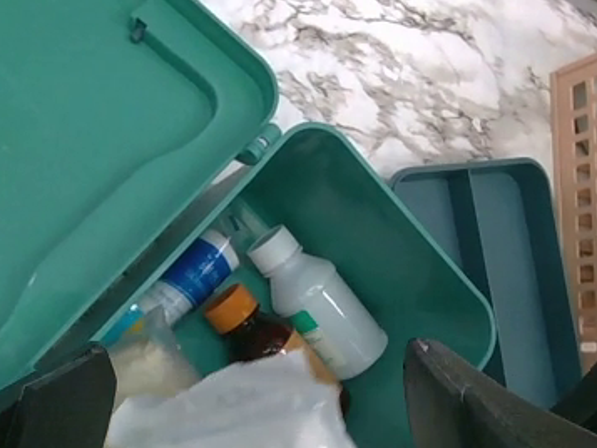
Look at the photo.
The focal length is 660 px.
viewer distance to pixel column 340, row 211 (m) ... 0.36
dist pixel column 141, row 423 to pixel column 497, row 373 (m) ... 0.31
pixel column 497, row 373 camera range (m) ... 0.48
